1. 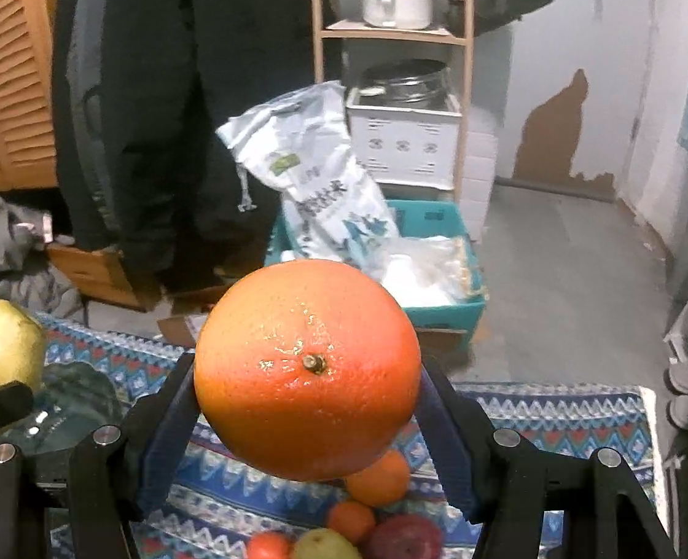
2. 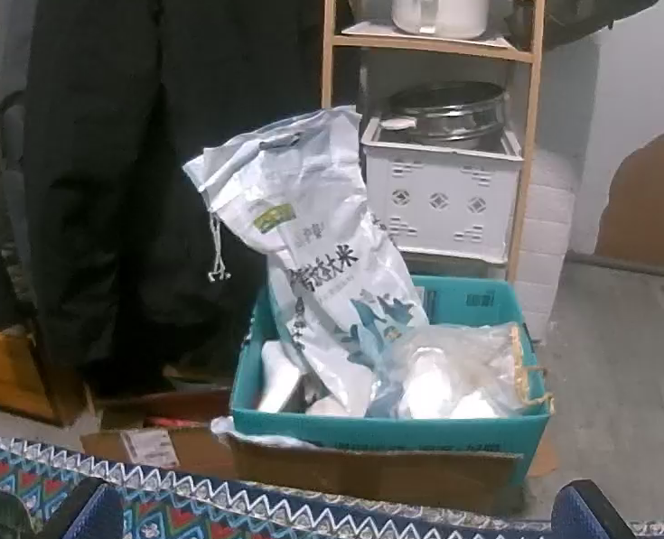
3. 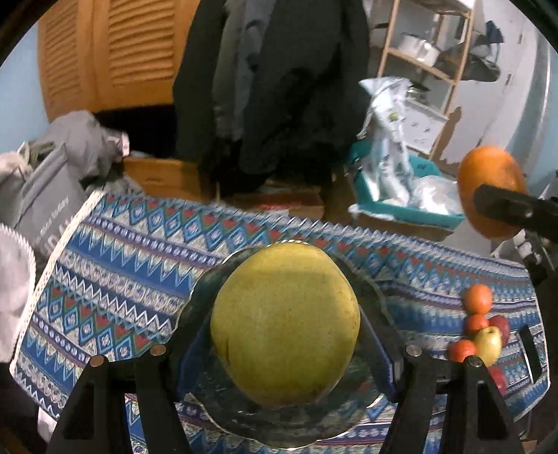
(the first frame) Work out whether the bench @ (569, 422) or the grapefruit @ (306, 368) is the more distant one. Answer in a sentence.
Of the bench @ (569, 422) and the grapefruit @ (306, 368), the more remote from the camera is the bench.
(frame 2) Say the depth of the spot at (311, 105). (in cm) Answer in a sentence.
The spot at (311, 105) is at a depth of 77.2 cm.
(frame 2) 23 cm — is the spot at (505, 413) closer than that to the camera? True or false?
False
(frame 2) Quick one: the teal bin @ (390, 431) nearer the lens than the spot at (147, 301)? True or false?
True
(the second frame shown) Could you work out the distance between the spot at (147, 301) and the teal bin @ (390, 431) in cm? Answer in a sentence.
Taking depth into account, the spot at (147, 301) and the teal bin @ (390, 431) are 39.5 cm apart.
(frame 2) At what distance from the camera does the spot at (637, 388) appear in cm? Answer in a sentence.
The camera sees the spot at (637, 388) at a depth of 110.9 cm.
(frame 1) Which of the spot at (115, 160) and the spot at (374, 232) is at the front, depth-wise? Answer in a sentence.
Comparing how far the spot at (115, 160) and the spot at (374, 232) are from the camera, the nearer is the spot at (115, 160).
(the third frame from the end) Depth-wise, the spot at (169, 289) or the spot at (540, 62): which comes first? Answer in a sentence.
Comparing the spot at (169, 289) with the spot at (540, 62), the nearer to the camera is the spot at (169, 289).
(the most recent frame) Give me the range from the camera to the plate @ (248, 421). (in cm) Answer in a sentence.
The camera is separated from the plate @ (248, 421) by 18.3 cm.
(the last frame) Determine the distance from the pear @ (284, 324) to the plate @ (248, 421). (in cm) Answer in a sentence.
In the real scene, the pear @ (284, 324) and the plate @ (248, 421) are separated by 21.3 cm, point to point.
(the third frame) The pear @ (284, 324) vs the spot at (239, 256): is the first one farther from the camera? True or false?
False
